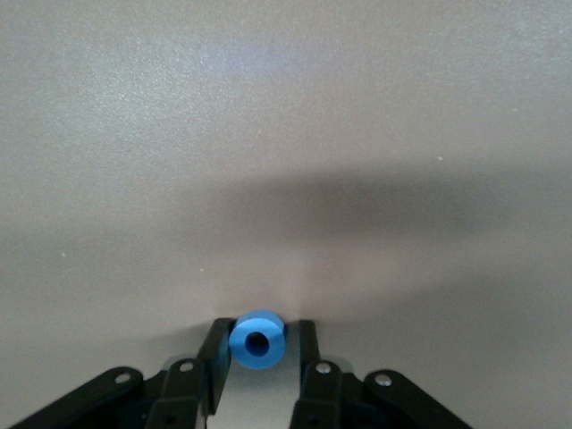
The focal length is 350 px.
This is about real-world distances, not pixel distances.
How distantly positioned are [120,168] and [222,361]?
9.1 centimetres

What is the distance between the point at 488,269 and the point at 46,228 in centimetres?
19.5

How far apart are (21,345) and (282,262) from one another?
129 mm

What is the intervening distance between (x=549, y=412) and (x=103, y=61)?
0.829ft

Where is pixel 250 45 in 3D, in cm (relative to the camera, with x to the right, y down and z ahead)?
(-1.5, -6.7, 13.5)

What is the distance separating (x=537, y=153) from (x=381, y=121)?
0.066m

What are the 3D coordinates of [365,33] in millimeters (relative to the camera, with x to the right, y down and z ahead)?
(30, -71, 134)

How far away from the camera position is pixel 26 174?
0.477 feet

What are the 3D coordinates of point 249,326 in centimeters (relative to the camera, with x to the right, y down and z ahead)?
(-1.6, 4.6, 14.2)

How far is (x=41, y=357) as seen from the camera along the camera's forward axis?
0.530 feet

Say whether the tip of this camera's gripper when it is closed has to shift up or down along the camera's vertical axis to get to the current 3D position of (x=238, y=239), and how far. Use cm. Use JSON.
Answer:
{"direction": "up", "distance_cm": 4.9}

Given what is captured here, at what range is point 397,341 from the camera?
157 millimetres

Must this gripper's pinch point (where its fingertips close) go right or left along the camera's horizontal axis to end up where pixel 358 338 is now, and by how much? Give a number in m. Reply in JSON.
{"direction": "right", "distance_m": 0.043}

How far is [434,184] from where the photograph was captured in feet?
0.473

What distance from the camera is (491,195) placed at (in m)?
0.145

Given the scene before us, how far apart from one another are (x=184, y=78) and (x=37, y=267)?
107 mm

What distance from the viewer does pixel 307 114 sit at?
140 millimetres

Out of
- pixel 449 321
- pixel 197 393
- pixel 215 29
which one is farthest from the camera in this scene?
pixel 449 321

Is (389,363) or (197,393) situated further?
(389,363)

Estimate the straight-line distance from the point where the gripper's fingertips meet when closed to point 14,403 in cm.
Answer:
12.5

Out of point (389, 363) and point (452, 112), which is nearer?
point (452, 112)

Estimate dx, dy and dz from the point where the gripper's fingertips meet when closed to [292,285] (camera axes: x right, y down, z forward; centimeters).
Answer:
(1.3, -2.9, -1.1)

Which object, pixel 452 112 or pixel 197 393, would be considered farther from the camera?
pixel 452 112

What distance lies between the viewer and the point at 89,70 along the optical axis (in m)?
0.138

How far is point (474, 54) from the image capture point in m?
0.135

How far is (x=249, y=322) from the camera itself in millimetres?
142

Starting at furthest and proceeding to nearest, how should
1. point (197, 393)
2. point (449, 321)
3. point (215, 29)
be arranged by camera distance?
point (449, 321)
point (215, 29)
point (197, 393)
